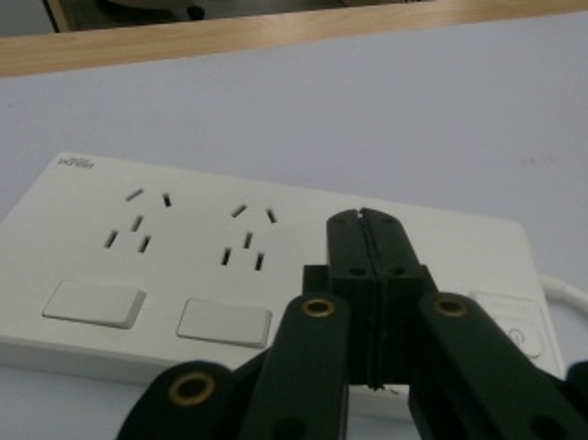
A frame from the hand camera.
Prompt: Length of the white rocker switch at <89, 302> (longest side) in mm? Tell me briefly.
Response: Approximately 29 mm.

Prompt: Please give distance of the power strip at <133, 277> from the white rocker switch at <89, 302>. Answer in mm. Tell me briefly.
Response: Somewhere around 16 mm.

